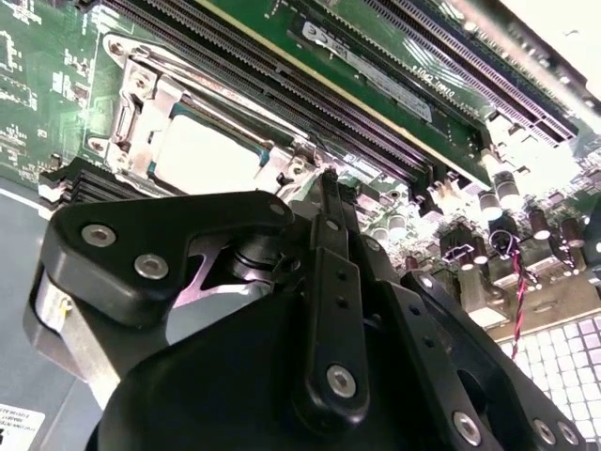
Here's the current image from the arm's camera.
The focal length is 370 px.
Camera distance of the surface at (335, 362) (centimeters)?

6.6 cm

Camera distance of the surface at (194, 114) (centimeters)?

14.6 cm

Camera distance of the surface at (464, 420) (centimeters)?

6.5 cm

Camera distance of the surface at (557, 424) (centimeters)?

8.1 cm

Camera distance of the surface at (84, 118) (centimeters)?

16.3 cm

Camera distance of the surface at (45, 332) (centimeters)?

7.9 cm

